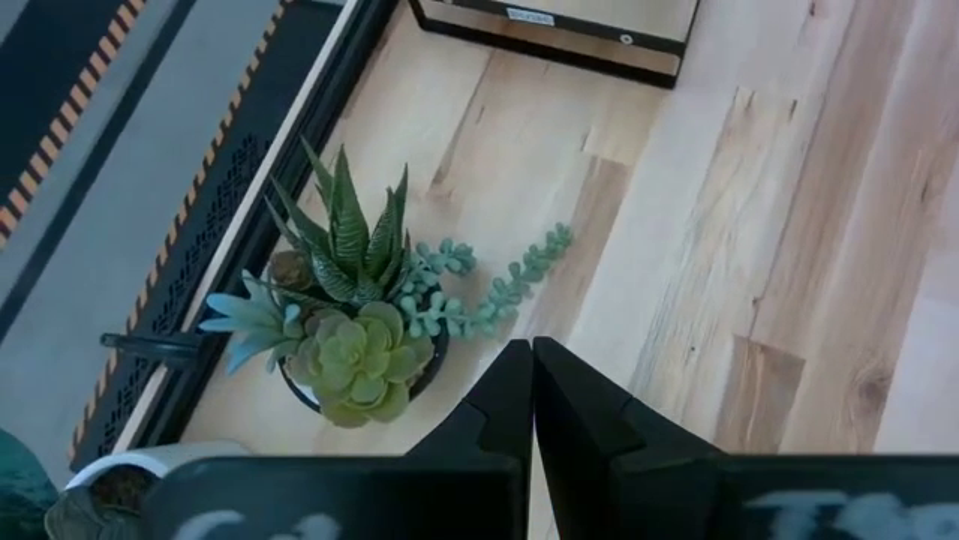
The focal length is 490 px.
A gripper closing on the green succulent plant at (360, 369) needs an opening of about 63 mm.
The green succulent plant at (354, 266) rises 117 mm from the work surface.
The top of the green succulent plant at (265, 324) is 95 mm above the work surface.
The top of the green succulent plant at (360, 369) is 80 mm above the work surface.
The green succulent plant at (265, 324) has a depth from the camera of 253 mm.
